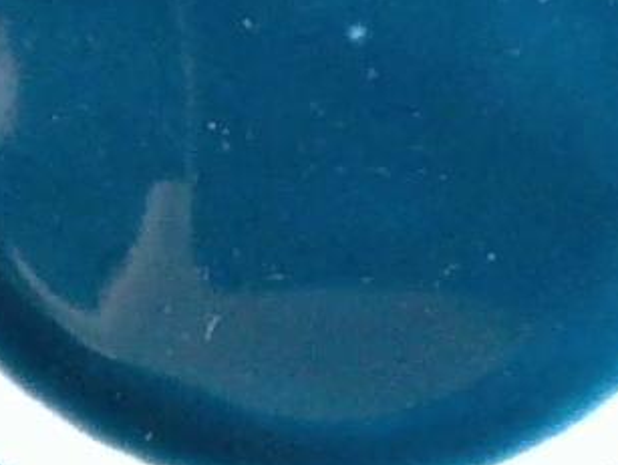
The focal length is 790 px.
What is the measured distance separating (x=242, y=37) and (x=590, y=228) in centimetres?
3.2

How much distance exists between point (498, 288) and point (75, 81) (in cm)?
3.8

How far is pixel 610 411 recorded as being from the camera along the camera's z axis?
0.201ft

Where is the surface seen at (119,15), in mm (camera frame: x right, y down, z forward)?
(-15, -17, 63)

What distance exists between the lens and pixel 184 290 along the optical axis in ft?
0.216

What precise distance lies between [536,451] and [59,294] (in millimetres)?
41

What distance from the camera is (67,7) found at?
0.207 ft

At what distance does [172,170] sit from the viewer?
0.064 m

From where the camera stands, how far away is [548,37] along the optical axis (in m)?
0.062

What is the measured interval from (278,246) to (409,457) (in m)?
0.020

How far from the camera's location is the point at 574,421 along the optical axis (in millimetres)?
62

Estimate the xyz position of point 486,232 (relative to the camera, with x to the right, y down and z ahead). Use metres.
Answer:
(0.014, 0.000, 0.064)

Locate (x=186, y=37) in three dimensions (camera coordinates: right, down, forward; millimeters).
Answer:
(-10, -16, 62)

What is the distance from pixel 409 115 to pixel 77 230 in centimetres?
2.9

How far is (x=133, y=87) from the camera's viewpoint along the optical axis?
0.063 metres

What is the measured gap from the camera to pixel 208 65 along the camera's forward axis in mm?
63

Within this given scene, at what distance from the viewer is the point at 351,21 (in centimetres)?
6.1
